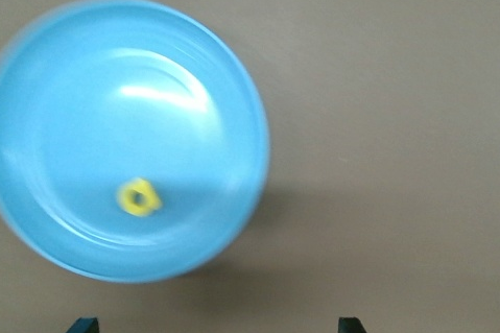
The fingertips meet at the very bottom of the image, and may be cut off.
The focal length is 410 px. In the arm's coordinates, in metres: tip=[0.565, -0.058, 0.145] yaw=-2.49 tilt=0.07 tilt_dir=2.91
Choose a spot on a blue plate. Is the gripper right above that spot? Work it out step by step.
Blue plate: at (122, 145)
Where the gripper would land: (222, 235)
Offset right in the picture ~ -0.073 m
Offset up in the picture ~ 0.064 m
Picture right, in the arm's axes = (cos(yaw), sin(yaw)) = (cos(-2.49), sin(-2.49)) = (-0.795, -0.606)
Picture up, in the arm's axes = (-sin(yaw), cos(yaw)) = (0.606, -0.795)
Move = offset right * picture right + offset up * picture up = -0.073 * (-0.795, -0.606) + 0.064 * (0.606, -0.795) = (0.097, -0.007) m
New position = tip + move = (0.565, -0.058) + (0.097, -0.007) = (0.662, -0.065) m
Distance to move = sqrt(0.097**2 + (-0.007)**2) = 0.097 m
Lined up (within 0.02 m)? 0.097 >= 0.02, so no
